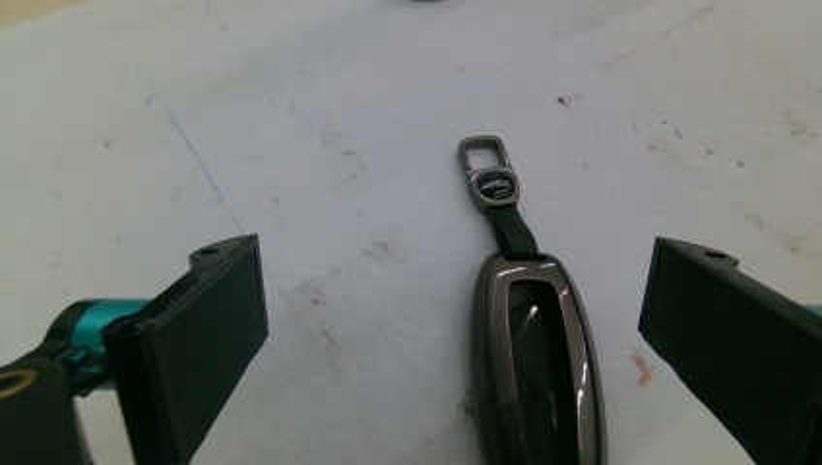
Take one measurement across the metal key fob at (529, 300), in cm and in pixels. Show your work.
True span ≈ 3.7 cm
Opposite edges: (474, 306), (578, 296)
Apparent span = √((578 − 474)² + (306 − 296)²) = 104 px
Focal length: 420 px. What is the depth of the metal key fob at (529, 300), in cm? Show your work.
Depth = focal length × true span / apparent span = 420 × 3.7 / 104 = 14.9 cm
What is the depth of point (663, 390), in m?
0.147
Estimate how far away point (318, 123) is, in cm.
21.6
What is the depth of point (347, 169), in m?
0.200
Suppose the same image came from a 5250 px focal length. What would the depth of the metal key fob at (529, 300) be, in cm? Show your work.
Depth = focal length × true span / apparent span = 5250 × 3.7 / 104 = 186.8 cm
